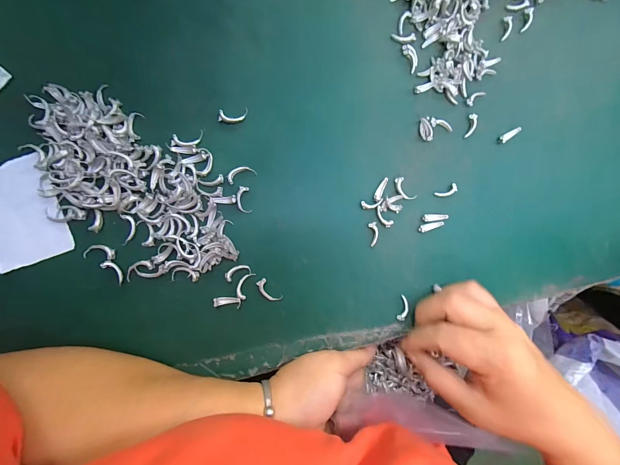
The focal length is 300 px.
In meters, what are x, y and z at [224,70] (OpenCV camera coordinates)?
(-0.068, -0.129, 0.237)

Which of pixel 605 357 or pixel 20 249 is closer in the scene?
pixel 20 249

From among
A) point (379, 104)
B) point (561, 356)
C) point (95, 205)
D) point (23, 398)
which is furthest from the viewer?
point (561, 356)

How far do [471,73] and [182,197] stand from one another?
0.261 m

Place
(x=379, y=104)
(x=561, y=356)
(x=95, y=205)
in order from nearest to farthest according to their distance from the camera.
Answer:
(x=95, y=205), (x=379, y=104), (x=561, y=356)

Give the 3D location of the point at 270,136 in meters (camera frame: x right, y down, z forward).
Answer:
(-0.032, -0.077, 0.240)

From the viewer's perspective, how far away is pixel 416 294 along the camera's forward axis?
250mm

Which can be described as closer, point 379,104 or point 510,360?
point 510,360

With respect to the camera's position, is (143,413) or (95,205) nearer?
(143,413)

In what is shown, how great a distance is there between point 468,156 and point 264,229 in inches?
7.33

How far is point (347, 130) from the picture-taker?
24.9 centimetres

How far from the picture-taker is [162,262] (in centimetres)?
22.8

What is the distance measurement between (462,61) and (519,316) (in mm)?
249

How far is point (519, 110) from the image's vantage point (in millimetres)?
263

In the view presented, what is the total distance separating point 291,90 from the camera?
243 millimetres

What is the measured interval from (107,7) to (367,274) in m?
0.295

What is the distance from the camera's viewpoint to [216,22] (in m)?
0.239

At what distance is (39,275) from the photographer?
8.90 inches

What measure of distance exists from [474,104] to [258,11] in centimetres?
19.6

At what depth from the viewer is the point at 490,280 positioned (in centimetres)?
25.8

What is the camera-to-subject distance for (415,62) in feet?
0.827

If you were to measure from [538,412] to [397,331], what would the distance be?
100 millimetres

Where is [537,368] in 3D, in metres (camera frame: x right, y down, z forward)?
(0.146, 0.087, 0.191)
